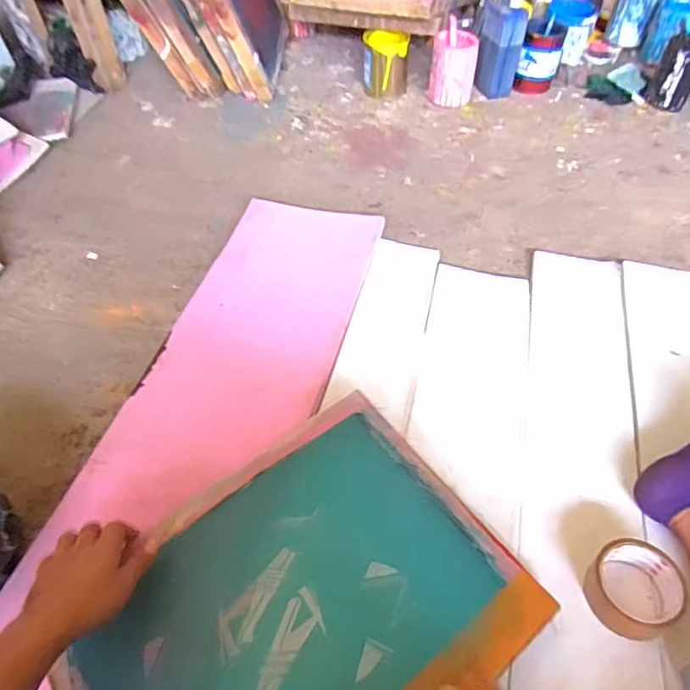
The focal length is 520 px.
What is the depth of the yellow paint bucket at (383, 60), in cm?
127.1
